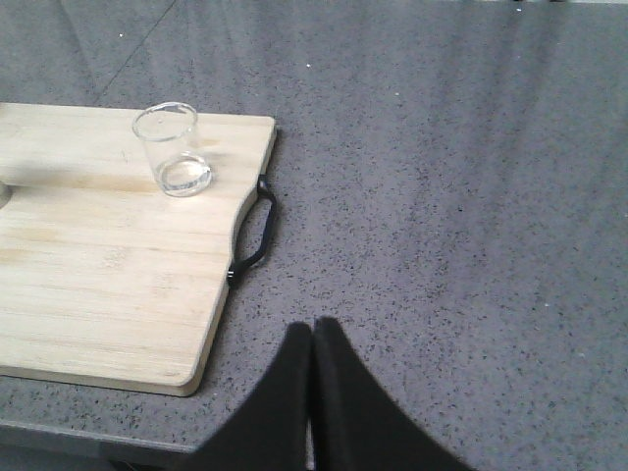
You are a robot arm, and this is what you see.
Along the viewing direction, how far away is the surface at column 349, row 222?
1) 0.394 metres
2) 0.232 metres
1

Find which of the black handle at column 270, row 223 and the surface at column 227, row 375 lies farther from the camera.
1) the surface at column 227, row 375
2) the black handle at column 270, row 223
2

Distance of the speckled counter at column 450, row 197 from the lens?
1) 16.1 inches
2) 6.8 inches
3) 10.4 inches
1

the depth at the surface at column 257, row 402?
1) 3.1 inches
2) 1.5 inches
1

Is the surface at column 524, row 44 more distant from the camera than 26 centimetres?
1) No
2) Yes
2

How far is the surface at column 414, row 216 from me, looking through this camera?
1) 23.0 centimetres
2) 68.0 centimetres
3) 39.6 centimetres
3

